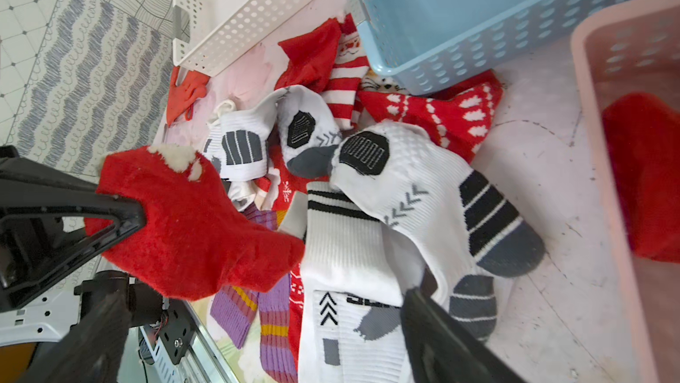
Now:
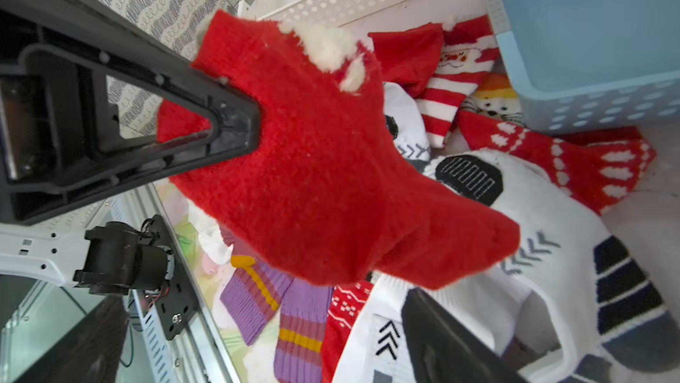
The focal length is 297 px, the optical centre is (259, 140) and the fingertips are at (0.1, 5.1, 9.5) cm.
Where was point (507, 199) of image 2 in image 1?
[392, 163]
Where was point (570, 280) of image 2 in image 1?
[438, 219]
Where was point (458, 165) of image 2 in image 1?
[355, 143]
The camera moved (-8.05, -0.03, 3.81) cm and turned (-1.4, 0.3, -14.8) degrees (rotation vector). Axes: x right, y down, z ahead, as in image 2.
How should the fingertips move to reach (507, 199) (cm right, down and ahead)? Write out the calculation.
Same point in image 1: (392, 163)
Lens distortion: small
Corrected for the turn = (392, 163) rotated by (1.4, -0.3, 14.8) degrees = (380, 189)
Disparity in x = 380 - 507 = -127 px
Pixels from centre = 380 - 259 = 121 px
Depth = (focal length · move right - pixels from centre · move ahead) / disparity = (297 · (-8.05) - 121 · 3.81) / (-127) = (-2390.85 - 461.01) / (-127) = -2851.86 / (-127) = 22.5 cm
Right of the camera ≈ 18.8 cm
Down from the camera ≈ 4.2 cm
From the fingertips = (right, down, depth) - fingertips = (18.8, 4.2, 22.5) - (0.1, 5.1, 9.5) = (18.7, -0.9, 13.0) cm
Between the fingers? no
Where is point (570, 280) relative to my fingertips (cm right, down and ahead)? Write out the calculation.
Same point in image 1: (438, 219)
Lens distortion: small
Corrected for the turn = (438, 219) rotated by (1.4, -0.3, 14.8) degrees = (410, 253)
Disparity in x = 410 - 570 = -160 px
Pixels from centre = 410 - 259 = 151 px
Depth = (focal length · move right - pixels from centre · move ahead) / disparity = (297 · (-8.05) - 151 · 3.81) / (-160) = (-2390.85 - 575.31) / (-160) = -2966.16 / (-160) = 18.5 cm
Right of the camera ≈ 19.4 cm
Down from the camera ≈ 8.2 cm
From the fingertips = (right, down, depth) - fingertips = (19.4, 8.2, 18.5) - (0.1, 5.1, 9.5) = (19.3, 3.1, 9.0) cm
Between the fingers? no
